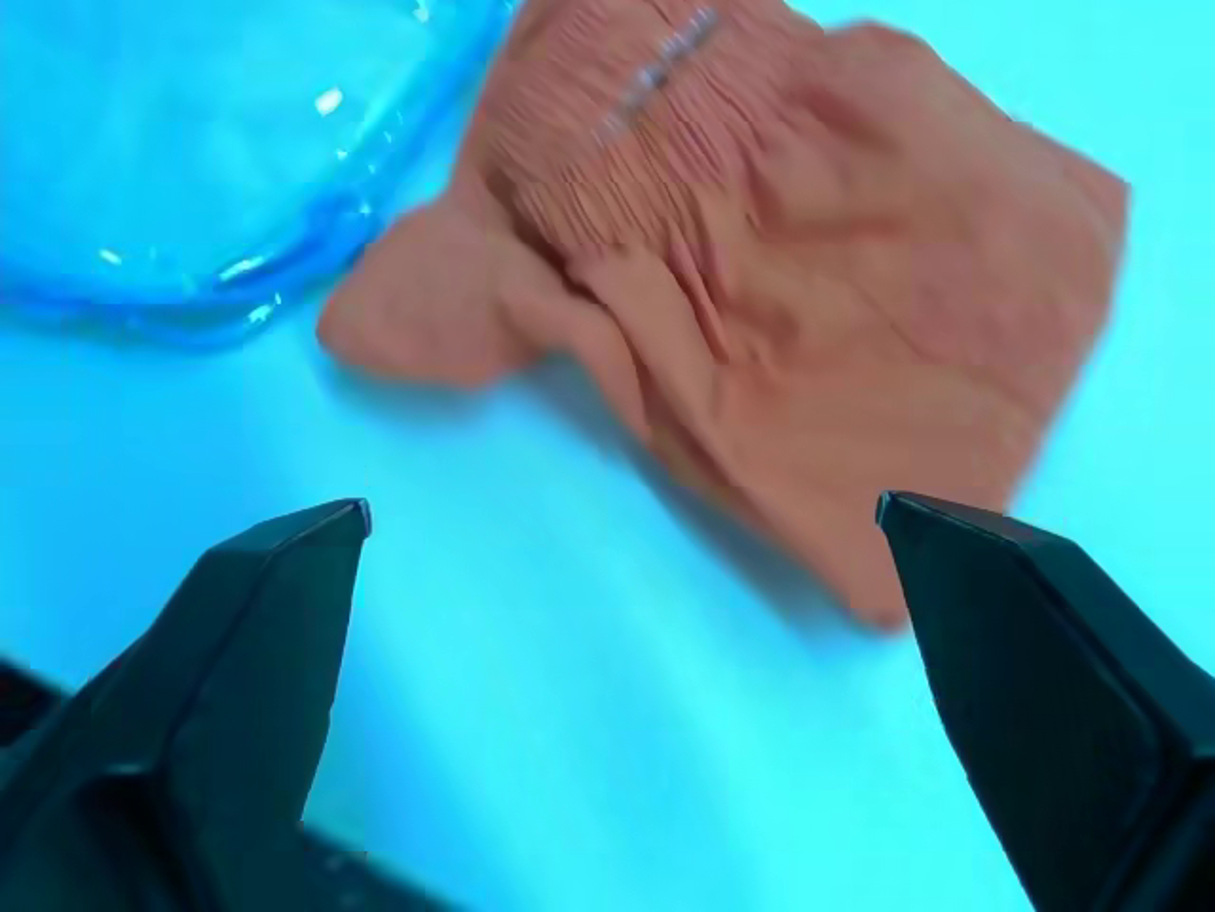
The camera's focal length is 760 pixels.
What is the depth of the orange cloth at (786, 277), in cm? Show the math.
Actual size: about 18.8 cm
Opposite edges: (473, 121), (1052, 411)
Apparent size = sqrt((1052 - 473)^2 + (411 - 121)^2) = 648 px
Distance from the camera = focal length * actual size / apparent size = 760 * 18.8 / 648 = 22.0 cm
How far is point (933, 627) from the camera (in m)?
0.090
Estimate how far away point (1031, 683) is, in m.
0.070
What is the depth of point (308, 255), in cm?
23.9
